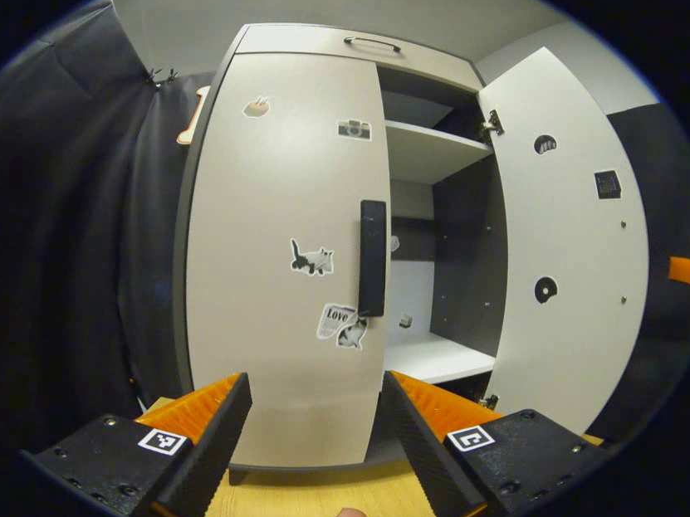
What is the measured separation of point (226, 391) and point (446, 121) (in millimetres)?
701

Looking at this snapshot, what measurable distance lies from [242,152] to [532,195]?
42.9 centimetres

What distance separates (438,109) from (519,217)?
0.34 meters

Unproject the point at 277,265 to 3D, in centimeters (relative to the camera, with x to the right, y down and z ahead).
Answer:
(-7.5, 0.9, 29.2)

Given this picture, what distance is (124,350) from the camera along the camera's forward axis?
56.9 centimetres

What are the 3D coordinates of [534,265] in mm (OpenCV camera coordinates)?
(300, 11, 341)

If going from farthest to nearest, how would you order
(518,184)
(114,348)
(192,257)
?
(114,348) > (518,184) > (192,257)

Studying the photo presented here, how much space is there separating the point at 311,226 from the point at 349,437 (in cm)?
34.9

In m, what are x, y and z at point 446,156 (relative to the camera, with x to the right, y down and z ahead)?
(0.208, -0.229, 0.470)

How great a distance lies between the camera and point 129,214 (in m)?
0.60

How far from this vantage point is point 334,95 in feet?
1.03

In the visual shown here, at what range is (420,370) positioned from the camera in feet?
1.29

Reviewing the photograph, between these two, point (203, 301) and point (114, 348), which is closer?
point (203, 301)

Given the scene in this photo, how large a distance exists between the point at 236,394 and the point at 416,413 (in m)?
0.09

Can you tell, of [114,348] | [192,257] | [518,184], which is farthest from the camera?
[114,348]

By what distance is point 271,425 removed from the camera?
288 millimetres

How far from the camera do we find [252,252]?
28.5 cm

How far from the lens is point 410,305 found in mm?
646

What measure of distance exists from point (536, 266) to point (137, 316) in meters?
0.98

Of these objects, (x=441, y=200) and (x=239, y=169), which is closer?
(x=239, y=169)

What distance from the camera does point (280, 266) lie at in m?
0.29

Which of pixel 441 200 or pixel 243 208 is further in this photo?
pixel 441 200

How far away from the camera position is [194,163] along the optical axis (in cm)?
27.0
